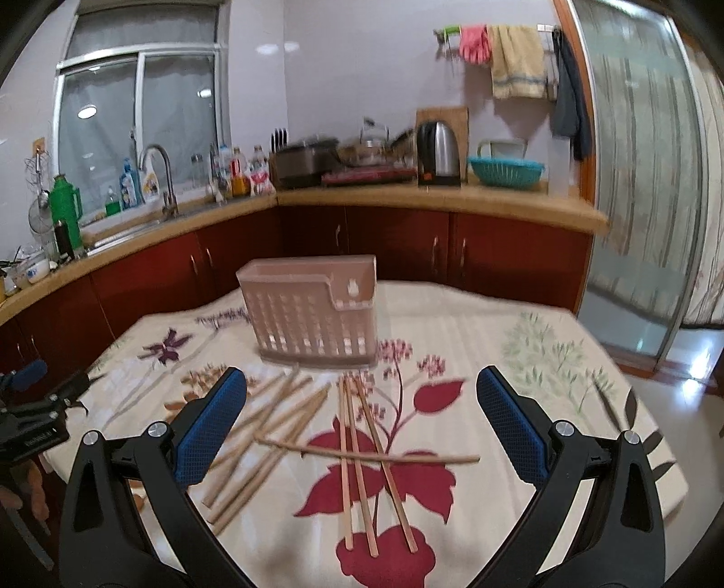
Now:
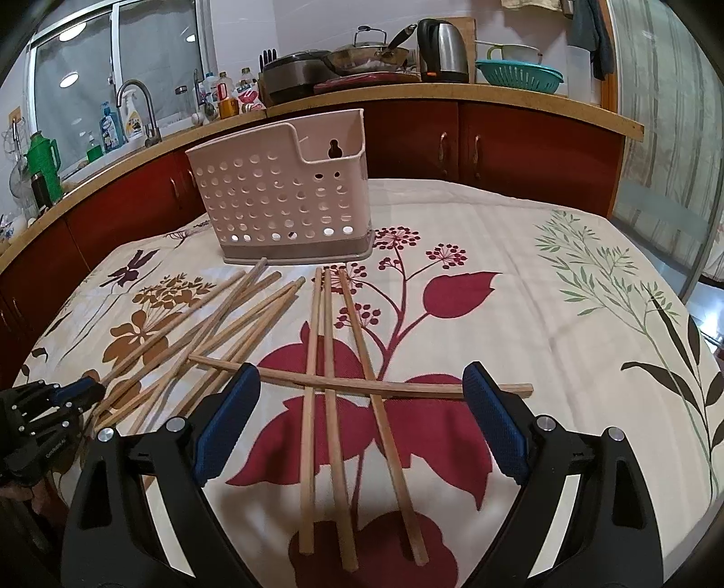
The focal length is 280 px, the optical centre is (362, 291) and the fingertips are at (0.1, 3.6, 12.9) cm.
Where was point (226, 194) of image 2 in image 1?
[271, 316]
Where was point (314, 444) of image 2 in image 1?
[349, 490]
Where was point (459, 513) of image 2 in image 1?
[434, 525]
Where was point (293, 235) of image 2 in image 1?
[321, 351]
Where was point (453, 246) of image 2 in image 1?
[436, 356]
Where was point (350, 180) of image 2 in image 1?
[366, 320]
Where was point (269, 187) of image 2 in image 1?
[307, 319]
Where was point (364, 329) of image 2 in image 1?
[375, 422]
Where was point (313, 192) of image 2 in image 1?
[339, 326]
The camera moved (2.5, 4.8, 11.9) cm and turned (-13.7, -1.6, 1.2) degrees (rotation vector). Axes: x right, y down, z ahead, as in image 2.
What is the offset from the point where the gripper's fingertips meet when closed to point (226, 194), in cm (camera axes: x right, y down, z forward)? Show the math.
Match in image 1: (271, 316)
Lens distortion: too large to triangulate
Estimated depth: about 25.1 cm
Right of the camera: about -13.9 cm
Down from the camera: about -10.0 cm
From the fingertips = (right, down, depth) - fingertips = (-13.9, -10.0, 25.1) - (0.1, 3.6, 12.9) = (-14.0, -13.6, 12.2) cm
Would closing now pinch that exact spot? no
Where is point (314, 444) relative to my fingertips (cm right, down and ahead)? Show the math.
Match in image 1: (349, 490)
Lens distortion: large, but it has little effect on this depth
Without the rotation = (349, 490) rotated by (13.7, 1.6, -1.2) degrees = (361, 402)
Parallax in x = 361 - 314 = 47 px
Pixels from centre = 361 - 362 = -1 px
Depth = (focal length * move right - pixels from centre * move ahead) / parallax = (280 * 2.5 - (-1) * 11.9) / 47 = (700 - (-11.9)) / 47 = 711.9 / 47 = 15.1 cm
Right of the camera: about -2.9 cm
Down from the camera: about 9.4 cm
From the fingertips = (right, down, depth) - fingertips = (-2.9, 9.4, 15.1) - (0.1, 3.6, 12.9) = (-3.0, 5.8, 2.2) cm
Would closing now pinch that exact spot? no
